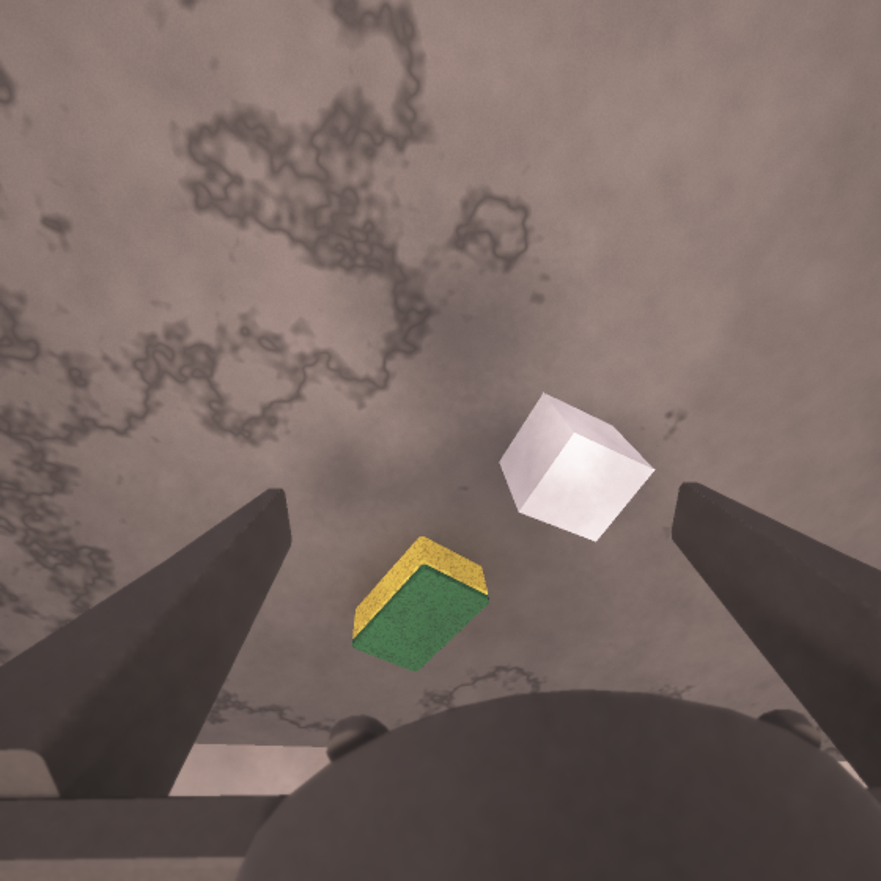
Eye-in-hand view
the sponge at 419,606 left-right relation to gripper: left
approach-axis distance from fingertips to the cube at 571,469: 106 mm
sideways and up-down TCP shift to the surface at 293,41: left by 70 mm / up by 147 mm
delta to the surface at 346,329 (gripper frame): left by 60 mm / up by 32 mm / forward by 140 mm
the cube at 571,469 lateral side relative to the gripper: right
